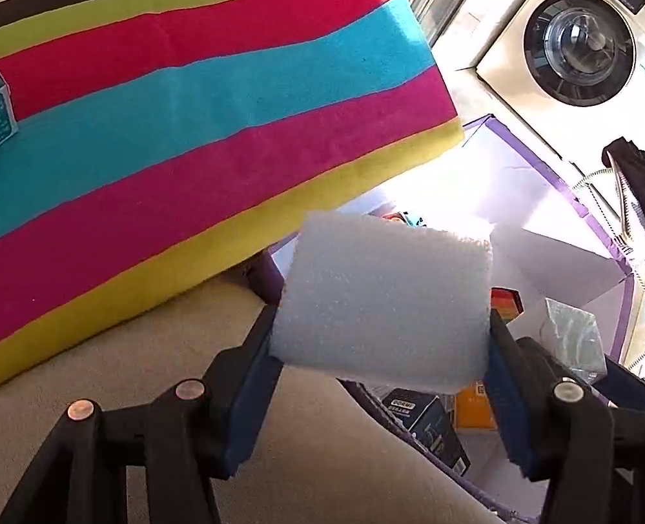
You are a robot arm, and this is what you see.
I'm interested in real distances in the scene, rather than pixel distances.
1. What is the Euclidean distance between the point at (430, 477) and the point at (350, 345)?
3.2 inches
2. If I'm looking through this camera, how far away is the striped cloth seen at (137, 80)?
7.4 inches
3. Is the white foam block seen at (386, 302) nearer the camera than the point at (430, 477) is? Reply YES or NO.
YES
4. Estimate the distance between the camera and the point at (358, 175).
8.3 inches
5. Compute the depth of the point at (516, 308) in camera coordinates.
14.2 inches
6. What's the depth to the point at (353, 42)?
10.3 inches
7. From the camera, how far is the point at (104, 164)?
6.4 inches
